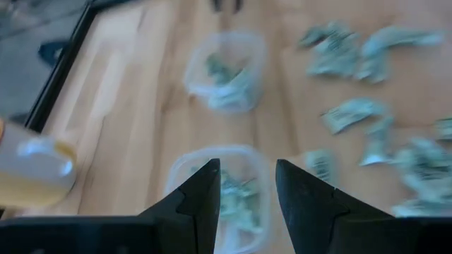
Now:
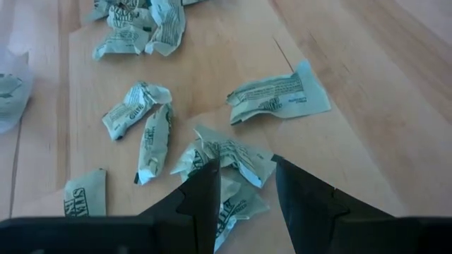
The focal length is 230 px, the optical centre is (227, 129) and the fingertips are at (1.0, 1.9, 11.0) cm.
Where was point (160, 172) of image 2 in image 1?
[385, 160]
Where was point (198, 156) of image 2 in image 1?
[416, 156]
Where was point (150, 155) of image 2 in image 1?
[381, 148]
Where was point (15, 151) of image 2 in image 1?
[254, 125]
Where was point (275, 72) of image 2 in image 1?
out of view
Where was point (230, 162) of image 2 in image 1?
[446, 165]
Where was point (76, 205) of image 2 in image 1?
[318, 168]
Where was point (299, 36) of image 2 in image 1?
out of view
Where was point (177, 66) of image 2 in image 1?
[385, 91]
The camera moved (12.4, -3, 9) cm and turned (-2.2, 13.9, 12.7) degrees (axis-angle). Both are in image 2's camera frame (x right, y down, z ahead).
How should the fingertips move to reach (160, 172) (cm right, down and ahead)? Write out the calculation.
In image 1: (385, 160)
Lens distortion: small
With the camera's turn undone = (385, 160) rotated by (2.2, -13.9, -12.7) degrees = (315, 122)
Shift in x = 315 - 160 = 155 px
Pixels from centre = 315 - 227 = 88 px
Depth = (focal length * move right - pixels from centre * move ahead) / shift = (230 * 12.4 - 88 * 9) / 155 = (2852 - 792) / 155 = 2060 / 155 = 13.3 cm
Right of the camera = (x - centre x) * depth / focal length = (160 - 227) * 13.3 / 230 = -3.9 cm
Down from the camera = (y - centre y) * depth / focal length = (172 - 129) * 13.3 / 230 = 2.5 cm
Offset = (right, down, depth) - fingertips = (-3.9, 2.5, 13.3) - (1.0, 1.9, 11.0) = (-4.9, 0.6, 2.3) cm
Is that point where the fingertips would close? no
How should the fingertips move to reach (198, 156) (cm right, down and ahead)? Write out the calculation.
In image 1: (416, 156)
Lens distortion: small
With the camera's turn undone = (416, 156) rotated by (2.2, -13.9, -12.7) degrees = (337, 113)
Shift in x = 337 - 198 = 139 px
Pixels from centre = 337 - 227 = 110 px
Depth = (focal length * move right - pixels from centre * move ahead) / shift = (230 * 12.4 - 110 * 9) / 139 = (2852 - 990) / 139 = 1862 / 139 = 13.4 cm
Right of the camera = (x - centre x) * depth / focal length = (198 - 227) * 13.4 / 230 = -1.7 cm
Down from the camera = (y - centre y) * depth / focal length = (156 - 129) * 13.4 / 230 = 1.6 cm
Offset = (right, down, depth) - fingertips = (-1.7, 1.6, 13.4) - (1.0, 1.9, 11.0) = (-2.7, -0.3, 2.4) cm
Is that point where the fingertips would close? no
